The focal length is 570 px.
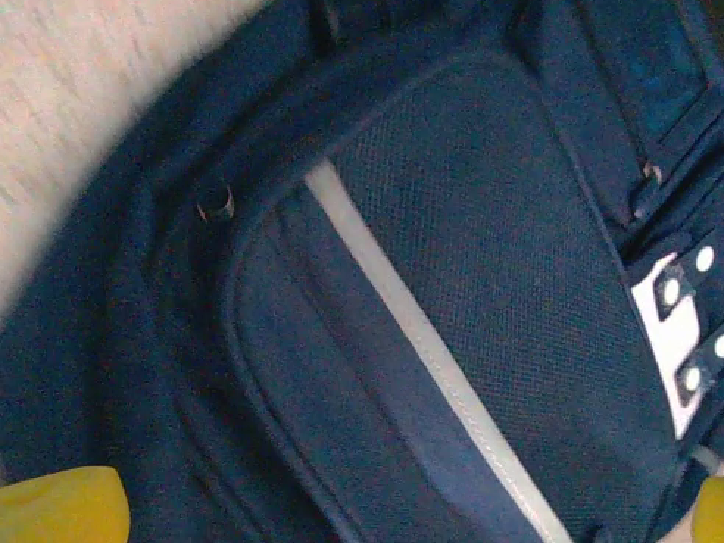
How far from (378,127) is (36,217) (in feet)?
0.383

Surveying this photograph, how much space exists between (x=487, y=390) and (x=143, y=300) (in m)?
0.119

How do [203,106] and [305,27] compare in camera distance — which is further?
[305,27]

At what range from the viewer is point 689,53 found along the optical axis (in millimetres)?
322

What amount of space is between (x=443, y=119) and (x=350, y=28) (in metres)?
0.071

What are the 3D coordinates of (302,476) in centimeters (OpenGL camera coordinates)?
(-1.8, -6.3, -17.5)

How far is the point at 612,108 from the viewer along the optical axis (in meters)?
0.266

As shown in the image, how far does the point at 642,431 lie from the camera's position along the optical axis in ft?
0.847

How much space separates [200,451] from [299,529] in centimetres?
4.1

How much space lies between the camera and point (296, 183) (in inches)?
6.61

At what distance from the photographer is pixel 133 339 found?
0.174 meters

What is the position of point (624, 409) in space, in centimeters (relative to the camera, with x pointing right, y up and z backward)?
(12.0, -6.3, -25.0)

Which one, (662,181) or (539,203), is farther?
(662,181)

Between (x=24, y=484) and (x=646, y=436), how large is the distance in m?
0.258

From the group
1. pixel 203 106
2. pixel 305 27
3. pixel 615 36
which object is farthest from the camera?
pixel 615 36

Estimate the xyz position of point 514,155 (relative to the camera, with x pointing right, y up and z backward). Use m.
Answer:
(0.057, 0.043, -0.213)

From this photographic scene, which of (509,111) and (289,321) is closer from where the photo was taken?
(289,321)

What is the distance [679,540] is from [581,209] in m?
0.368

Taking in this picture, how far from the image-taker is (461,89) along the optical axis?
0.662 feet

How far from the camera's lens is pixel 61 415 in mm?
180

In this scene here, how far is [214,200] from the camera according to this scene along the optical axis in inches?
6.81

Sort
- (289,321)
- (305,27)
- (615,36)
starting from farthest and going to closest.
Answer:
(615,36) > (305,27) > (289,321)

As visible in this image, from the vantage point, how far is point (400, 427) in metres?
0.184
